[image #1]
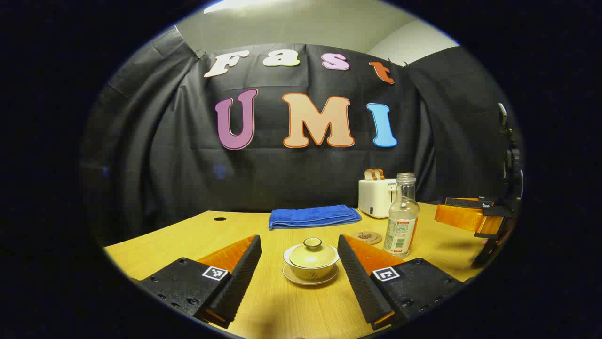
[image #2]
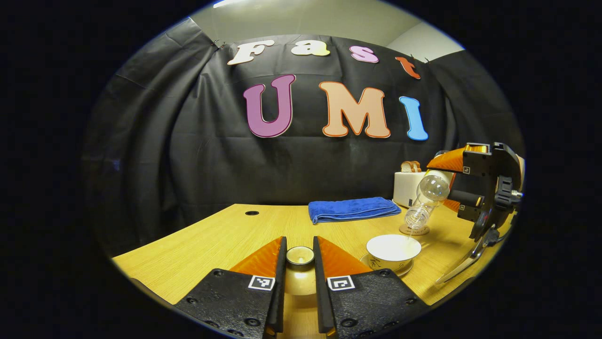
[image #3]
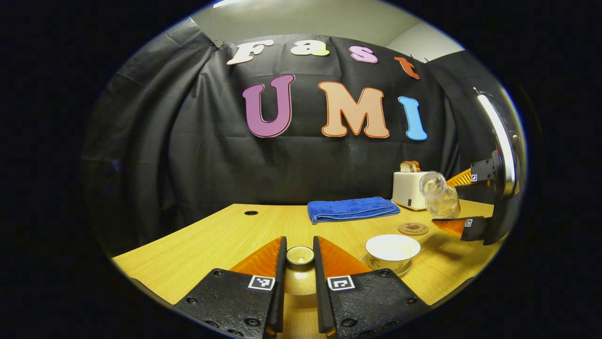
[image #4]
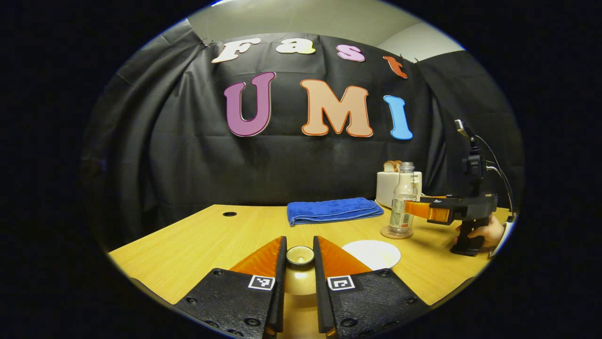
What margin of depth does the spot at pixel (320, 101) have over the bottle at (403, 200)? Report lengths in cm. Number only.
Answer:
33.6
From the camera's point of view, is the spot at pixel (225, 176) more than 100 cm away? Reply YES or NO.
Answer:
NO
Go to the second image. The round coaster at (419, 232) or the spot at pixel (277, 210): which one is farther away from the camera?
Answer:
spot at pixel (277, 210)
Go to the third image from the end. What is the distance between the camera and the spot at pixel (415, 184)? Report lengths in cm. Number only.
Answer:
41.0
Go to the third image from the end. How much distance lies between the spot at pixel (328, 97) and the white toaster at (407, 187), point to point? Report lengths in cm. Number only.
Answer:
54.9
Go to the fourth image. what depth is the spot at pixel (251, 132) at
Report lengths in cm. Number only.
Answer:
58.8
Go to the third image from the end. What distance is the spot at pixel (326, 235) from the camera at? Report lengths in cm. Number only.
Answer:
33.6
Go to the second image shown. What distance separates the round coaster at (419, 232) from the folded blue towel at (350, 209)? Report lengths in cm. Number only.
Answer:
27.1
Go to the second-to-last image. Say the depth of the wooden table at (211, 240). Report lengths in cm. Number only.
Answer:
26.5
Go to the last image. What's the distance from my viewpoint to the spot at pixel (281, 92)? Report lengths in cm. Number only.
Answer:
59.0
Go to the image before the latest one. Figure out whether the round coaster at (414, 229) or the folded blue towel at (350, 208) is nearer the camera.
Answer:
round coaster
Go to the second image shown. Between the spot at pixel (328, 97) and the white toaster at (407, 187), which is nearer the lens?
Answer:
white toaster at (407, 187)
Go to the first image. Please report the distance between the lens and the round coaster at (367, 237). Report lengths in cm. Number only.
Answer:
31.6
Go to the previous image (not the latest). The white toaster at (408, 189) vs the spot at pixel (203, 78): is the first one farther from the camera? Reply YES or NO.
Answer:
NO
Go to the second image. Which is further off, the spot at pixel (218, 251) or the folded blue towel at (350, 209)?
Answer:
folded blue towel at (350, 209)
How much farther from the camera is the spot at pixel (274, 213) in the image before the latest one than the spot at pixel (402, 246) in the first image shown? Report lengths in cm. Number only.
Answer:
34.9
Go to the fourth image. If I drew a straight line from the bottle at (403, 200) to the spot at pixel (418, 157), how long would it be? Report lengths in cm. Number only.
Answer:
59.1
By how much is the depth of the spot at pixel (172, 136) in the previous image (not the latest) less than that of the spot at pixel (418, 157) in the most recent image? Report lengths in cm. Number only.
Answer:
15.9
